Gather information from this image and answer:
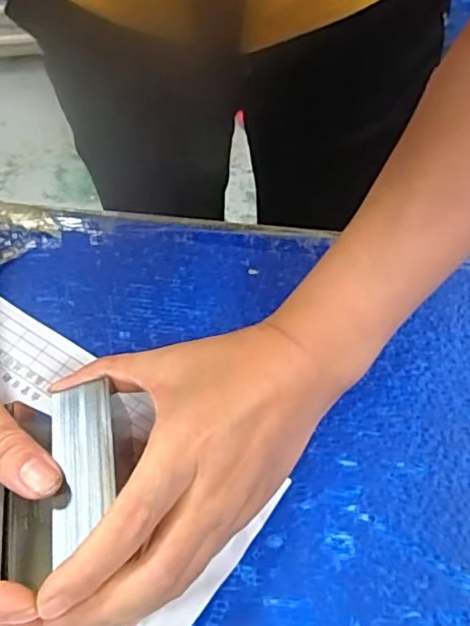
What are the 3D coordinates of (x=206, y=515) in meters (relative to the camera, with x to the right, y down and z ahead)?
(-0.011, 0.081, 0.225)

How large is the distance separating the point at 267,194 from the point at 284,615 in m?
0.469

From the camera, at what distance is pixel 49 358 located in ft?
1.059

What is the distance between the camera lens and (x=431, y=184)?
0.847ft

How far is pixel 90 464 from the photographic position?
9.31 inches

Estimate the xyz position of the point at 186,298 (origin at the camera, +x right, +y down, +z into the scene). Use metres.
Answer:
(-0.029, -0.008, 0.346)

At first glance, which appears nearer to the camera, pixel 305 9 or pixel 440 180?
pixel 440 180

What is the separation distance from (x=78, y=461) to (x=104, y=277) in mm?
144

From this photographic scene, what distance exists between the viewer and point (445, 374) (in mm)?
312

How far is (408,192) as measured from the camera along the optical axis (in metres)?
0.264

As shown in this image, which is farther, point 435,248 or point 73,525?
point 435,248

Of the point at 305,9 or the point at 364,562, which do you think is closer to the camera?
the point at 364,562

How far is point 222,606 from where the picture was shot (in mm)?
250

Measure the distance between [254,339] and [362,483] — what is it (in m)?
0.091

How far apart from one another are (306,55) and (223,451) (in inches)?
17.74

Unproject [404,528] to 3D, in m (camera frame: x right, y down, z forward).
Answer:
(0.080, 0.101, 0.268)

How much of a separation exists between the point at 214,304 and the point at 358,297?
102mm

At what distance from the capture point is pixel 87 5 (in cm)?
40.4

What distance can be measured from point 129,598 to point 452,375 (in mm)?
201

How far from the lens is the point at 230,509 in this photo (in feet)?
0.775

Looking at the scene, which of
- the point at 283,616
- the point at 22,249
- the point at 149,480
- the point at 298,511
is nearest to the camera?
the point at 149,480

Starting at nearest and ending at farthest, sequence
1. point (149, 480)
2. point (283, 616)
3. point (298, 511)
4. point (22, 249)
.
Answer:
point (149, 480) → point (283, 616) → point (298, 511) → point (22, 249)

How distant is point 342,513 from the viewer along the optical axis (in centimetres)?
27.3
